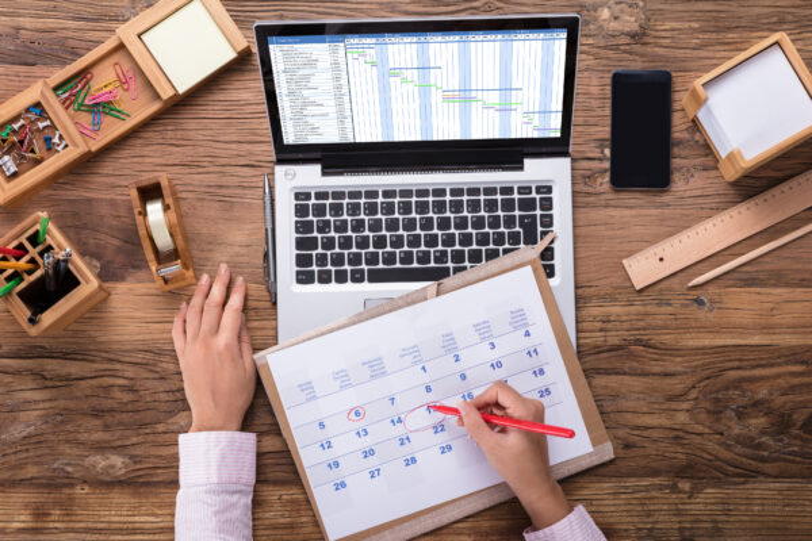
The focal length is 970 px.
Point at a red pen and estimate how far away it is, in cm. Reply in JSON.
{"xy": [512, 422], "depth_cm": 99.4}
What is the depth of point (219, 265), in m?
1.083
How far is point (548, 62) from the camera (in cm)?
102.5
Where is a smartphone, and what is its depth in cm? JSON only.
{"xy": [640, 130], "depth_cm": 107.9}
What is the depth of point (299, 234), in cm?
106.8
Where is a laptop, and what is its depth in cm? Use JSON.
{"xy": [414, 156], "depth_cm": 106.6}
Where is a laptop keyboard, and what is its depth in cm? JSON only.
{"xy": [416, 231], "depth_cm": 107.2}
